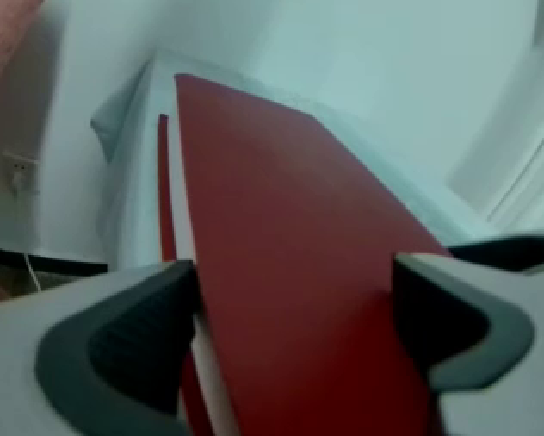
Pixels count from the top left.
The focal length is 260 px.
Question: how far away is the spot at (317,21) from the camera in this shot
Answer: It's 42.9 cm away.

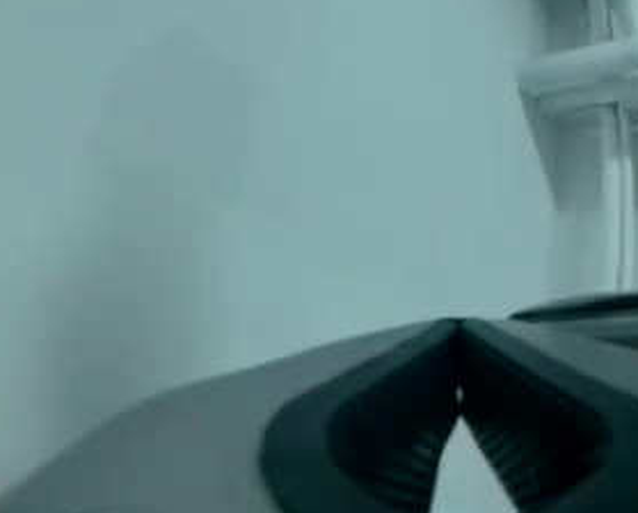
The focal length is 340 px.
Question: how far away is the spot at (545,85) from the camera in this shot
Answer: It's 96.9 cm away.

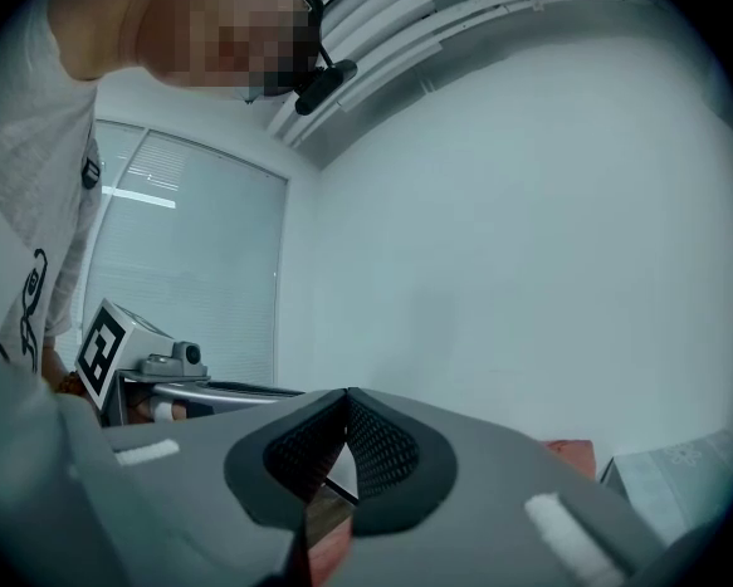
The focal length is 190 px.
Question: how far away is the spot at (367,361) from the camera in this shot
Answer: It's 94.1 cm away.

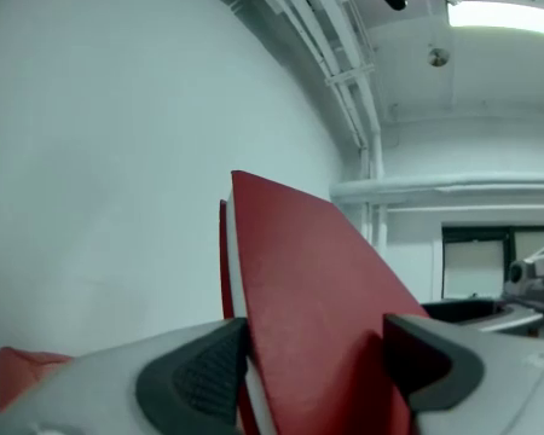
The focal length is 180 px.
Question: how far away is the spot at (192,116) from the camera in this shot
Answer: It's 73.4 cm away.

